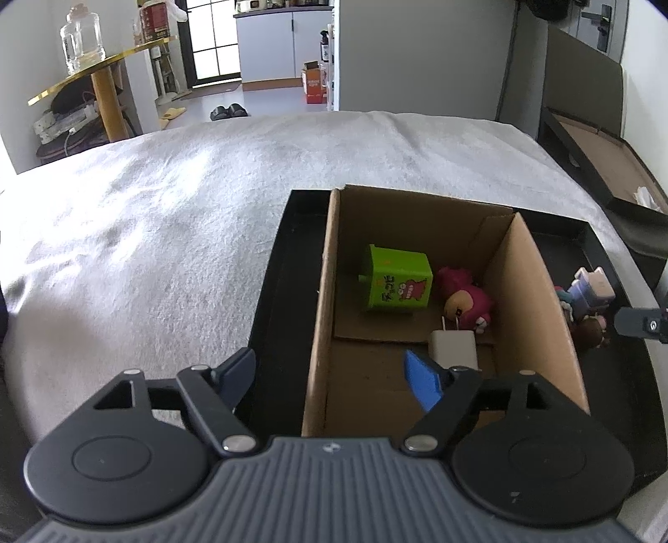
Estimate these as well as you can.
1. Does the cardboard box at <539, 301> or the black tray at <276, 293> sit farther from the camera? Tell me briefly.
The black tray sits farther back.
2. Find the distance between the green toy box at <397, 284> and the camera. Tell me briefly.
I'd estimate 23.0 cm.
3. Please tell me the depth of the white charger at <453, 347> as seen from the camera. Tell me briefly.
I'd estimate 21.9 cm.
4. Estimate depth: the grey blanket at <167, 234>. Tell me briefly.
About 35.5 cm.
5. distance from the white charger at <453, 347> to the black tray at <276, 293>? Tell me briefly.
16.2 cm
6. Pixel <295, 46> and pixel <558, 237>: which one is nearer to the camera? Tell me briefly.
Pixel <558, 237> is nearer the lens.
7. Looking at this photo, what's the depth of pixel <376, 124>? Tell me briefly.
Approximately 58.6 cm.
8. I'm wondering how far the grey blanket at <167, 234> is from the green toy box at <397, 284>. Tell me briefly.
My estimate is 29.2 cm.
